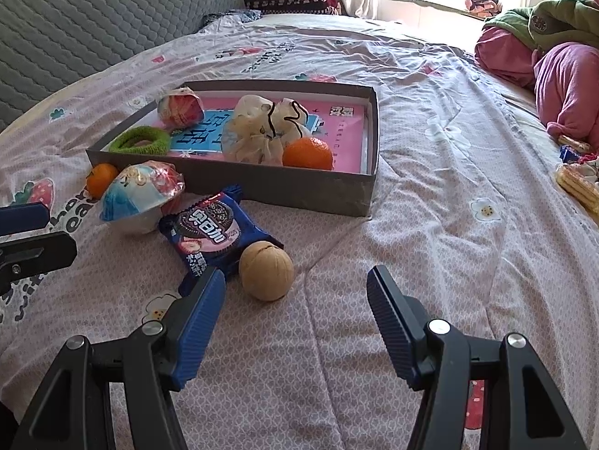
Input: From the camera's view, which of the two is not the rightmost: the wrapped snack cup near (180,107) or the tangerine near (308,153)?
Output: The wrapped snack cup
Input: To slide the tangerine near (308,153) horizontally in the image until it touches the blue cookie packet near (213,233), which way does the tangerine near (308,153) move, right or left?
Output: Left
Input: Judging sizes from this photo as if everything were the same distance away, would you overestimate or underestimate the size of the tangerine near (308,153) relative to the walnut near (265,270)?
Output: Underestimate
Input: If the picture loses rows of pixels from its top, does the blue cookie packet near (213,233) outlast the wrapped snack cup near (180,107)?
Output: Yes
